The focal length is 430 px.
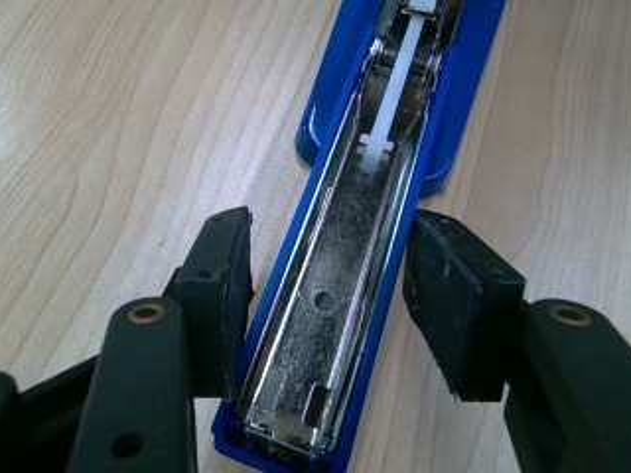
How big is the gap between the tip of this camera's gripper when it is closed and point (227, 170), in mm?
48

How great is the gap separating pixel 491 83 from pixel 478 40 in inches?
0.71

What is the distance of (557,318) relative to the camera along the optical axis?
68 millimetres

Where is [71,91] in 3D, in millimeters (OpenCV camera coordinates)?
(-85, -51, 143)

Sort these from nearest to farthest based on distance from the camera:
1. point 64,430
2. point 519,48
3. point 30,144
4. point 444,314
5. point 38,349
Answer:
point 64,430, point 444,314, point 38,349, point 30,144, point 519,48

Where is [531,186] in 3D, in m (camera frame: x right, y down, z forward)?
(0.069, -0.016, 0.142)

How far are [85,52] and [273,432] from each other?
14.8 centimetres

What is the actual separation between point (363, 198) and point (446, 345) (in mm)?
33

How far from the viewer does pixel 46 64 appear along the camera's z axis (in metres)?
0.15

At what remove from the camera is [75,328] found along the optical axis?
11.6 centimetres

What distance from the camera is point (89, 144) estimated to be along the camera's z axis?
0.448 ft

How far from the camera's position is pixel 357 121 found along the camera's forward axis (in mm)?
107

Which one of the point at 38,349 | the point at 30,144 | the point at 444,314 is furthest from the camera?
the point at 30,144

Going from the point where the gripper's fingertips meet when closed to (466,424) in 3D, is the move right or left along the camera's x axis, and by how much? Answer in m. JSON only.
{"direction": "right", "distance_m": 0.038}

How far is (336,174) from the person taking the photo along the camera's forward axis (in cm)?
9.3

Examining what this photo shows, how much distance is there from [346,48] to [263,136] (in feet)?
0.13

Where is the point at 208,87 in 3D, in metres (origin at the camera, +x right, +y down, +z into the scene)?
(-0.038, -0.052, 0.148)

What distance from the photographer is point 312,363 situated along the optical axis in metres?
0.08

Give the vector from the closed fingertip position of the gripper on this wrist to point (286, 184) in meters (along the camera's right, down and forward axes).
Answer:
(-0.011, -0.024, 0.023)

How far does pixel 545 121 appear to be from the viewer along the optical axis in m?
0.15

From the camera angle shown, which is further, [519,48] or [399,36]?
[519,48]

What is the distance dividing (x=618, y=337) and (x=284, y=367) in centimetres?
5.2

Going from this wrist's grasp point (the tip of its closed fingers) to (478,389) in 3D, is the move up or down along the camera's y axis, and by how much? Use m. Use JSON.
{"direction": "down", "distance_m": 0.019}

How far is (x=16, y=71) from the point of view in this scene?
14.5cm

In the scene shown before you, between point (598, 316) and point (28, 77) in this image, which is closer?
point (598, 316)

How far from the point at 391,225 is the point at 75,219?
97 millimetres
